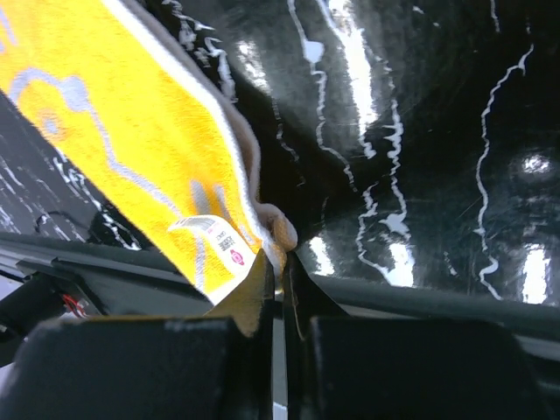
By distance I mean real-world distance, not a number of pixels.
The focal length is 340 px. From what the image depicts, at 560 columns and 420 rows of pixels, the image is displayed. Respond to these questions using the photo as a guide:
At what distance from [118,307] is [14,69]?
0.280m

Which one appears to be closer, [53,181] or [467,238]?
[467,238]

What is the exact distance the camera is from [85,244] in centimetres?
33.2

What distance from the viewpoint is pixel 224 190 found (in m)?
0.157

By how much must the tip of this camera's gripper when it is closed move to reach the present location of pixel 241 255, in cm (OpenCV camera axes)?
(-1.9, 0.1, 1.7)

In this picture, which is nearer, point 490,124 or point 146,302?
point 490,124

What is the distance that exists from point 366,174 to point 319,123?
0.025 metres

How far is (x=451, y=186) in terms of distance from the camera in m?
0.113

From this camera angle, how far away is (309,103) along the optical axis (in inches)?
4.78

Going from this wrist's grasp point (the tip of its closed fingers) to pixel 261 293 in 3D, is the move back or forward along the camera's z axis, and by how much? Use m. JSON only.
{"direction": "back", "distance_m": 0.053}

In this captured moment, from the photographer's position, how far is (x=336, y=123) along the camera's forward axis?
121mm

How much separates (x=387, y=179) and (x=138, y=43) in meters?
0.111

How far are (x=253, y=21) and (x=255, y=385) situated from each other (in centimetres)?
11.0

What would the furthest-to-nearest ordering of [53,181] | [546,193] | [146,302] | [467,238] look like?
1. [146,302]
2. [53,181]
3. [467,238]
4. [546,193]

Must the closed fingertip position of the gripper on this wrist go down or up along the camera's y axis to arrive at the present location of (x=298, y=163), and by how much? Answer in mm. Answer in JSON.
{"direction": "up", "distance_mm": 40}

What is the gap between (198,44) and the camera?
0.131 metres

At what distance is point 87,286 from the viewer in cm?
40.1

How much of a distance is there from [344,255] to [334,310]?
75 mm

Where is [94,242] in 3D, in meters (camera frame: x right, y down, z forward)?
(-0.173, 0.027, 0.311)

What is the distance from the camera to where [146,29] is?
5.10 inches

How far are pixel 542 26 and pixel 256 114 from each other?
0.091 metres

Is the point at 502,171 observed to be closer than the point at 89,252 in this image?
Yes

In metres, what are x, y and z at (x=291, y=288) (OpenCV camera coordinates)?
(0.002, 0.022, 0.100)

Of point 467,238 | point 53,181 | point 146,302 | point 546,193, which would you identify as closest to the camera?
point 546,193

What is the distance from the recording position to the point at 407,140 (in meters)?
0.111

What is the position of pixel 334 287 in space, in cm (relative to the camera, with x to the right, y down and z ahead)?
(2.9, 4.1, 19.2)

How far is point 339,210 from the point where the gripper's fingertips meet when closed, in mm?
33
